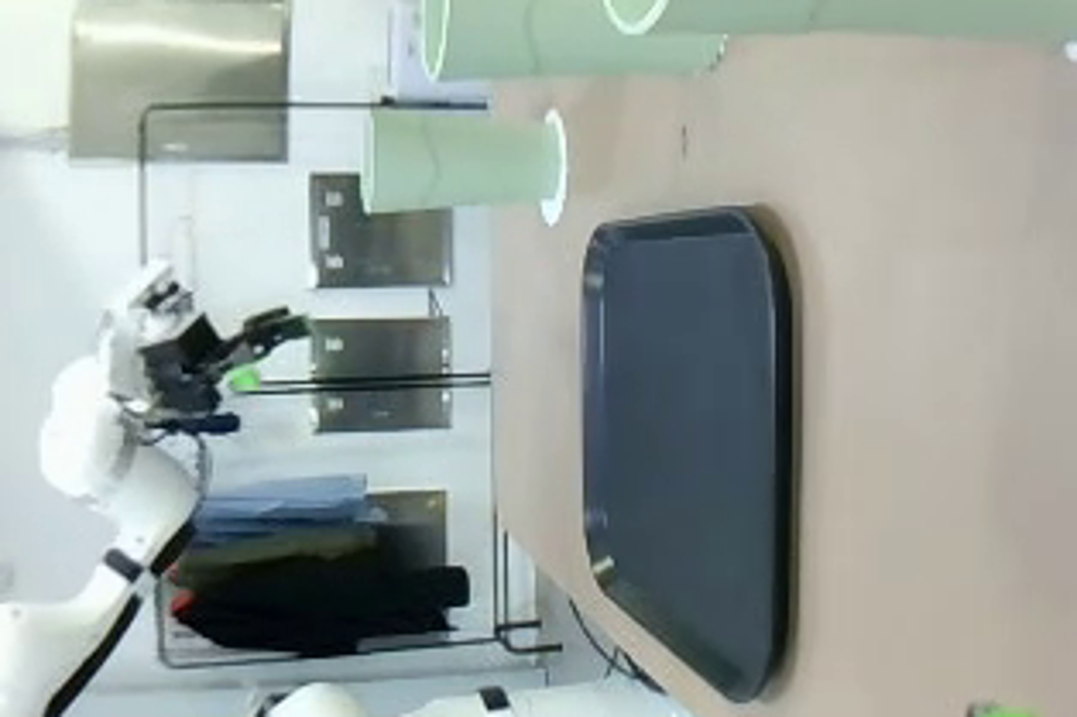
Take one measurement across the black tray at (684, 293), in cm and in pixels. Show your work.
Physical span ≈ 26.2 cm
Edges: (687, 214), (687, 663)
Apparent span = 663 - 214 = 449 px
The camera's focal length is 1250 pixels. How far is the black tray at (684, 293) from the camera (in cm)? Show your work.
Distance from the camera = focal length · physical span / apparent span = 1250 · 26.2 / 449 = 72.9 cm
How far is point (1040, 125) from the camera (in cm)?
40.0
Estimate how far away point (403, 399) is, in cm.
446.6
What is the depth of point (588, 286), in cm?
90.0
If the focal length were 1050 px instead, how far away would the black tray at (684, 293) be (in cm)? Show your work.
Distance from the camera = focal length · physical span / apparent span = 1050 · 26.2 / 449 = 61.3 cm
